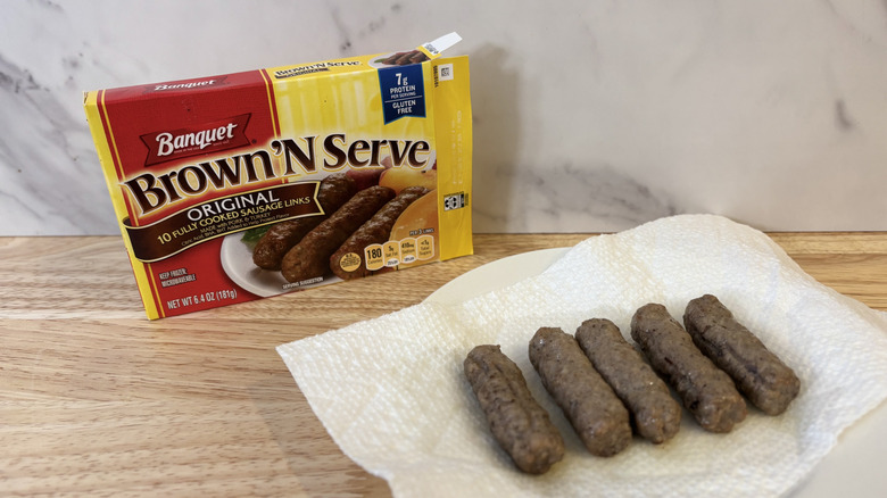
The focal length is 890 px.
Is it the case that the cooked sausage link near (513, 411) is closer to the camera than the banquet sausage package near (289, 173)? Yep.
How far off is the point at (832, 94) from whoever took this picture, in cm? 50.1 centimetres.
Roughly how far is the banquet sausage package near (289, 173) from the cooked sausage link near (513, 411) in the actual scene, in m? 0.180 metres.
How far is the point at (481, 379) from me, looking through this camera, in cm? 40.1 centimetres.
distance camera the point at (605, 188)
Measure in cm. 53.7 centimetres.
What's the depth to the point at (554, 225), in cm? 55.3 centimetres.
